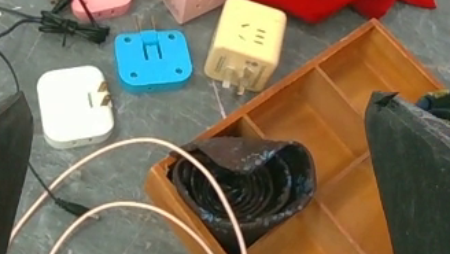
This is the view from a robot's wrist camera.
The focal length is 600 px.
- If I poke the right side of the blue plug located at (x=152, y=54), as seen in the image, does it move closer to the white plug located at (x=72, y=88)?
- yes
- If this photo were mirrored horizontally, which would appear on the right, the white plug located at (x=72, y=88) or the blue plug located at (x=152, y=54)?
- the white plug
